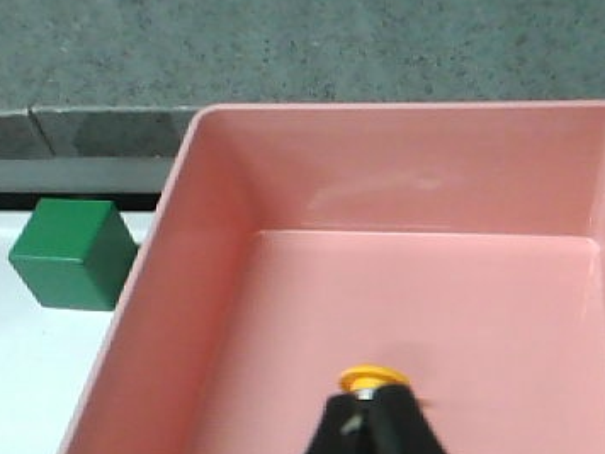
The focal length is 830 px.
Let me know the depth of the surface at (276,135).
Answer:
Maybe 484 millimeters.
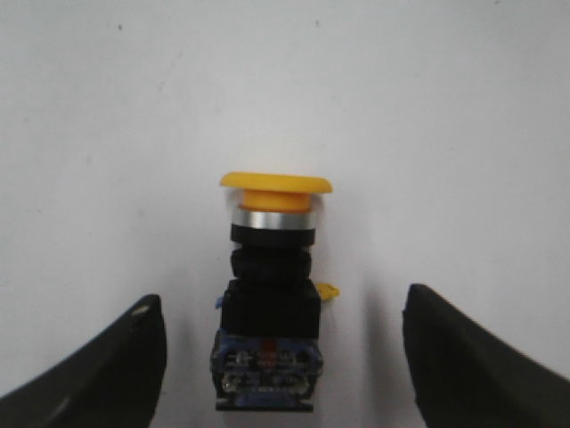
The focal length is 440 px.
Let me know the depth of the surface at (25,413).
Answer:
Maybe 65 millimeters.
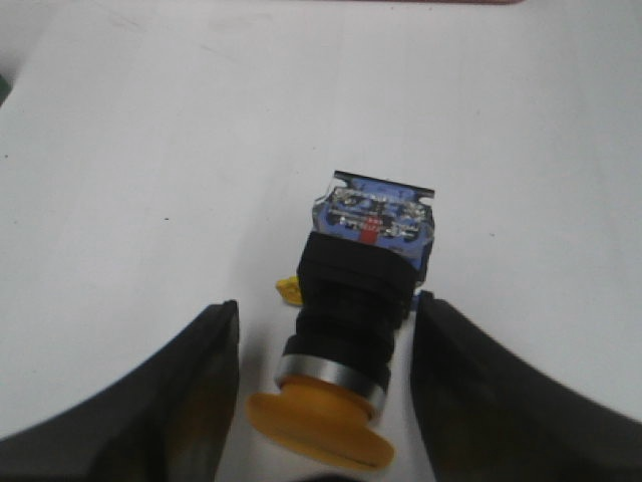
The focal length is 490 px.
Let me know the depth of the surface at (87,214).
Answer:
Maybe 167 millimeters.
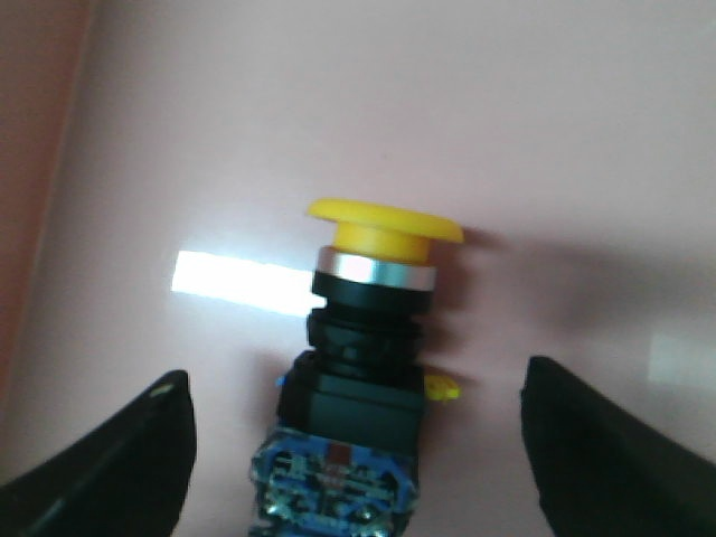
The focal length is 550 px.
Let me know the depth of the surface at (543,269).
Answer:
Maybe 156 millimeters.
